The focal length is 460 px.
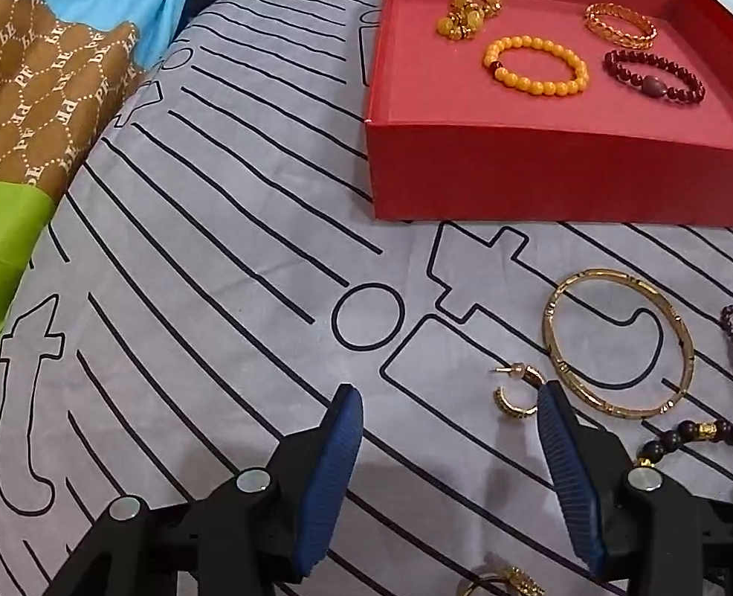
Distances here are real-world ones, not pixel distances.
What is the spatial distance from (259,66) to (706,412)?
0.959ft

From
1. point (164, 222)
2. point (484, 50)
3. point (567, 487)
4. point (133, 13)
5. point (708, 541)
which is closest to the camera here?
point (708, 541)

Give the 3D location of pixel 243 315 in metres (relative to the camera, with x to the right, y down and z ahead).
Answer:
(-0.046, 0.007, 0.168)

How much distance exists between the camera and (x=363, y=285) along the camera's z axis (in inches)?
6.65

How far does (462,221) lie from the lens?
0.18 meters

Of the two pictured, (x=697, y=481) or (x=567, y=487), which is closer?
(x=567, y=487)

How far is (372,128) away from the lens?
139mm

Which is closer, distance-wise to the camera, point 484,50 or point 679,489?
point 679,489

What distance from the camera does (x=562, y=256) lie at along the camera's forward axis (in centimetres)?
16.8

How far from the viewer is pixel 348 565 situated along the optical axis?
123 millimetres

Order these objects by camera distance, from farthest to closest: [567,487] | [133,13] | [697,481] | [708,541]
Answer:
[133,13]
[697,481]
[567,487]
[708,541]

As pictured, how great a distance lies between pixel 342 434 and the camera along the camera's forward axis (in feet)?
0.35

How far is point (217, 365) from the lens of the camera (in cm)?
15.8

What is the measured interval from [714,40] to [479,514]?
0.35 m

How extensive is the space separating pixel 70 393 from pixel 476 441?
0.515 feet

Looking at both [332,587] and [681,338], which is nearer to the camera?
[332,587]

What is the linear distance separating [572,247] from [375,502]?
0.12 meters

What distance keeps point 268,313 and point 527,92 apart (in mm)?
176

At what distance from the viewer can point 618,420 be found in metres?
0.14

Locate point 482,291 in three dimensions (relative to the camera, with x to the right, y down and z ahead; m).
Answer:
(0.042, -0.002, 0.164)

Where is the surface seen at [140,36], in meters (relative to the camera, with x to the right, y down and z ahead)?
(-0.184, -0.192, 0.280)

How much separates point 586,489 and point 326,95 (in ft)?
0.73

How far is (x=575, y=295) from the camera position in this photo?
159 millimetres
